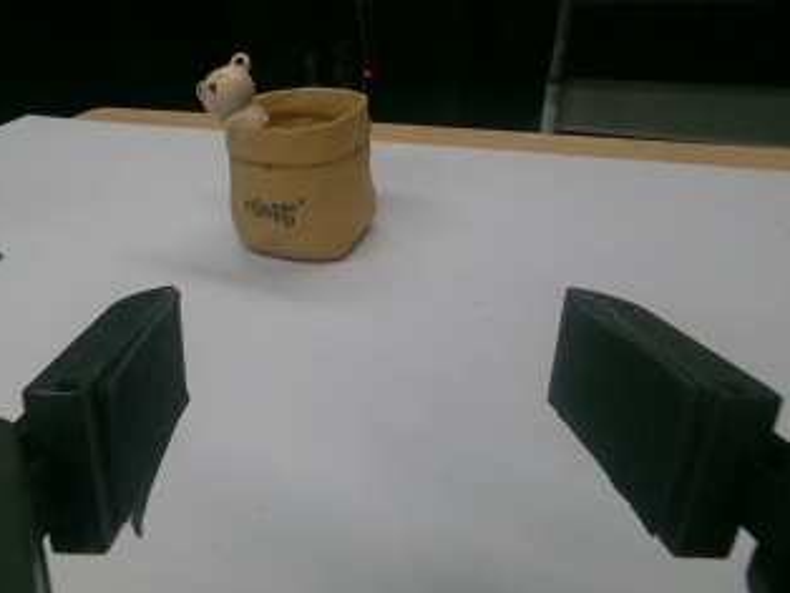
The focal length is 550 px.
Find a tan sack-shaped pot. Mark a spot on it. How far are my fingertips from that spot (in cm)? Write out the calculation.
Where the fingertips would meet: at (364, 333), depth ≈ 11.2 cm
Tan sack-shaped pot: at (300, 184), depth ≈ 27.7 cm
Ahead = object depth − fingertip depth = 27.7 − 11.2 = 16.5 cm
Right of the fingertips ≈ -1.9 cm
Down from the fingertips ≈ -6.5 cm
Distance = √(ahead² + right² + down²) = √(16.5² + (-1.9)² + (-6.5)²) = 17.8 cm
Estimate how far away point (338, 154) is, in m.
0.271
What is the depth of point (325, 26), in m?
1.736
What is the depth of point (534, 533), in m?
0.166
